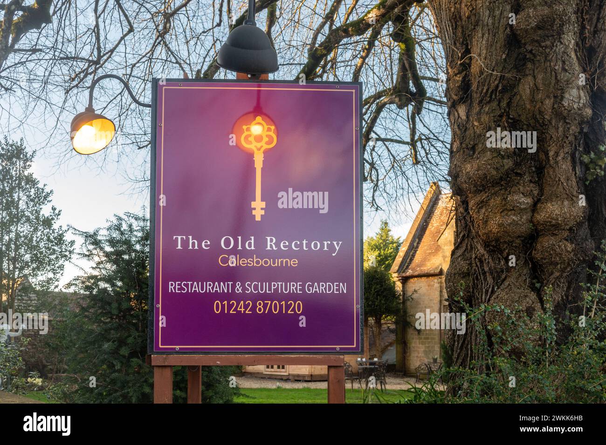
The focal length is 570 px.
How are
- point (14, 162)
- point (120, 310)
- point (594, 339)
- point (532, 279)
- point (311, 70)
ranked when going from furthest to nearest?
point (14, 162), point (311, 70), point (120, 310), point (532, 279), point (594, 339)

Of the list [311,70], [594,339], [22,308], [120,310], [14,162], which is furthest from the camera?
[14,162]

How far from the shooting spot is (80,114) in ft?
16.6

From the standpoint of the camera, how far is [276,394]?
20266mm

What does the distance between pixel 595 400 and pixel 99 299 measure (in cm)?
603

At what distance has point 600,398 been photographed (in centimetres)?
385

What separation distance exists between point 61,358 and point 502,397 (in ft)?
33.3

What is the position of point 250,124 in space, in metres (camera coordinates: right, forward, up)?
(-0.42, 4.59, 0.79)

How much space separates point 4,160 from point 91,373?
23.1m

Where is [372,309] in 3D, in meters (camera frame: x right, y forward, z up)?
(3.46, 28.64, -4.34)

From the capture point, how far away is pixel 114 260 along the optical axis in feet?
25.7

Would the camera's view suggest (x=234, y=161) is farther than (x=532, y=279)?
No

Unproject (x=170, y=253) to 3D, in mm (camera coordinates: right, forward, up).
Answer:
(-1026, 4438, -244)

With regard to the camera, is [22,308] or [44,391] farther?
[22,308]

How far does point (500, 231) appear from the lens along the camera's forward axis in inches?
213

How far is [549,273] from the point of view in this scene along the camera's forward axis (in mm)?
5312

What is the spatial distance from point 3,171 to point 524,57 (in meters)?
26.5

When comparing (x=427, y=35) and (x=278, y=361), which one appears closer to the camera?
(x=278, y=361)

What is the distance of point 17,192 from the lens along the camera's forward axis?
26.8 meters

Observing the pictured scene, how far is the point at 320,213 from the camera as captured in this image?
4531 mm

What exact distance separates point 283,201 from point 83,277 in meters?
4.49

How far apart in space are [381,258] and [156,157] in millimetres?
35270

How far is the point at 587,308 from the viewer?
536cm
